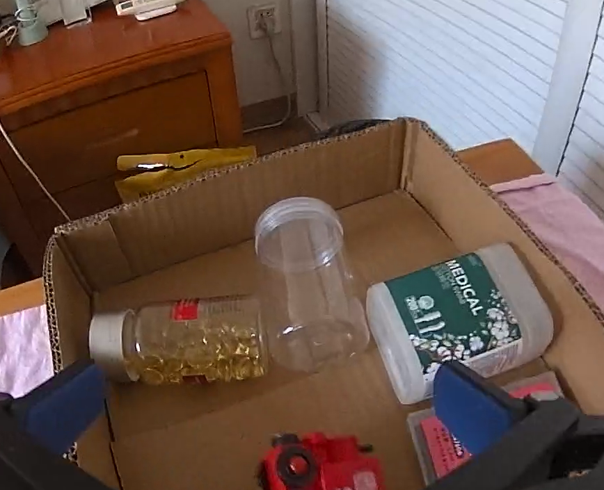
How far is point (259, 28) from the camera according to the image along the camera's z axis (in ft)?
3.963

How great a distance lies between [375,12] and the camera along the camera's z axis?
38.49 inches

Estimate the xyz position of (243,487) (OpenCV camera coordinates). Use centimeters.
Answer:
(-2.8, 12.0, 23.6)

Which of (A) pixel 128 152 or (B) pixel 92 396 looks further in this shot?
(A) pixel 128 152

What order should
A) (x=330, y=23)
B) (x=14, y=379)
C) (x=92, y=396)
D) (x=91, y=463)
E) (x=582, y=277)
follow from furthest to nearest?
(x=330, y=23), (x=582, y=277), (x=14, y=379), (x=91, y=463), (x=92, y=396)

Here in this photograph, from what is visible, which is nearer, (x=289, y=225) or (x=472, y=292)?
(x=472, y=292)

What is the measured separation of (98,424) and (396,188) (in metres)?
0.260

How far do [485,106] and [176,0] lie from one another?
56.4 cm

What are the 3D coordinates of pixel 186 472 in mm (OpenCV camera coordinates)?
(-57, 116, 240)

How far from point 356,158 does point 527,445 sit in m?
0.284

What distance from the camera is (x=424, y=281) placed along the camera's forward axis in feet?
0.848

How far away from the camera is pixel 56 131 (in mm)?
745

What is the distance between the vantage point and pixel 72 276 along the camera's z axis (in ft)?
0.971

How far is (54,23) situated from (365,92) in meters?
0.695

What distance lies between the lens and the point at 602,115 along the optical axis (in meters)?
0.523

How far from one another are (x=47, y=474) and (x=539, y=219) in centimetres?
38.1

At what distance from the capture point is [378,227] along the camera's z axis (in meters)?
0.357

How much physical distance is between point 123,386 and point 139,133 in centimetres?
63.7

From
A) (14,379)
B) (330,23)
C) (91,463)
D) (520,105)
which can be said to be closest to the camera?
(91,463)

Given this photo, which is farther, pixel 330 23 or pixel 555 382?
pixel 330 23

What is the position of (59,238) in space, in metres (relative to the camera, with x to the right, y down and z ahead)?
(-0.144, -0.004, 0.285)

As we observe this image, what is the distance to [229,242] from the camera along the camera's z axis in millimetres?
345

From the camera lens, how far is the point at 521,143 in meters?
0.729
